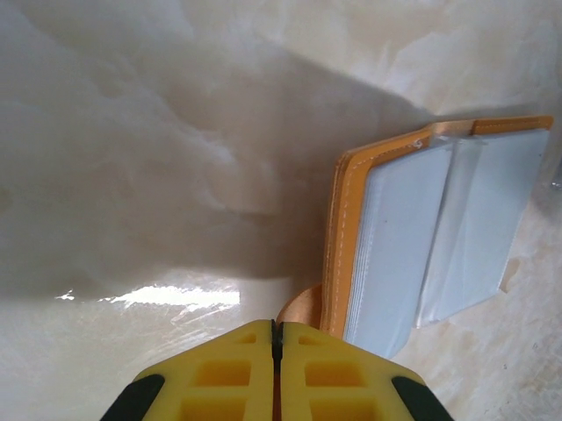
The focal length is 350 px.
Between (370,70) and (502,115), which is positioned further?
(502,115)

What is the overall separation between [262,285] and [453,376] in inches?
8.02

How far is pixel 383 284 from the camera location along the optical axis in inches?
4.67

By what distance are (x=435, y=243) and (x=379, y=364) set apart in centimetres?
9.1

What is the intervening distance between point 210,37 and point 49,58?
36 millimetres

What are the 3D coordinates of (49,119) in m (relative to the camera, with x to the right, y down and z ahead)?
(-0.049, -0.021, 0.075)

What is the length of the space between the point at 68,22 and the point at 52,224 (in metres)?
0.045

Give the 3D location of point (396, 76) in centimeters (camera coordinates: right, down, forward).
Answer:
(4.3, -4.8, 12.0)

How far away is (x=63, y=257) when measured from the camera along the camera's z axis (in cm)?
8.6

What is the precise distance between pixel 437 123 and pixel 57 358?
0.154m

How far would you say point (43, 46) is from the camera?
7.0cm

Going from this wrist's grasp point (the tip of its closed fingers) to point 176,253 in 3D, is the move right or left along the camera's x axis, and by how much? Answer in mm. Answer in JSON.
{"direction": "left", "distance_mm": 30}

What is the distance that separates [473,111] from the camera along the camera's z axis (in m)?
0.150

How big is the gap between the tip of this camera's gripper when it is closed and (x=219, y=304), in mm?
30

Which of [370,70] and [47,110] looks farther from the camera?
[370,70]

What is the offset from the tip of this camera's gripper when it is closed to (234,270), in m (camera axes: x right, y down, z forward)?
(-0.014, -0.015, 0.021)

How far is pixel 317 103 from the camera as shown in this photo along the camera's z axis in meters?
0.108

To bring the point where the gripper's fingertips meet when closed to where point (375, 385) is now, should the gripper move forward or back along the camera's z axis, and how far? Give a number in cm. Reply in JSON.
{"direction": "back", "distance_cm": 3.4}

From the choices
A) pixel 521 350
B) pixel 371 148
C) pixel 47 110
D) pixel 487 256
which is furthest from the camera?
pixel 521 350

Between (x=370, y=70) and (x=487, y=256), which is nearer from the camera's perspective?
(x=370, y=70)

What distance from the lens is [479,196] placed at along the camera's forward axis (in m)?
0.149

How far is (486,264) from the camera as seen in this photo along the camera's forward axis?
17.6cm

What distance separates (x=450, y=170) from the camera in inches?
5.19

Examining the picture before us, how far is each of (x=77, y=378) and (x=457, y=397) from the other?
0.912ft

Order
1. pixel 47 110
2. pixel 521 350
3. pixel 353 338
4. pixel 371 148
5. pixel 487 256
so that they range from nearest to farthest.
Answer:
pixel 47 110 → pixel 371 148 → pixel 353 338 → pixel 487 256 → pixel 521 350

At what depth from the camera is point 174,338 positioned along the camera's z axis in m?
0.112

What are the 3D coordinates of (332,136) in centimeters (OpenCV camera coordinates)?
(1.9, -2.6, 11.6)
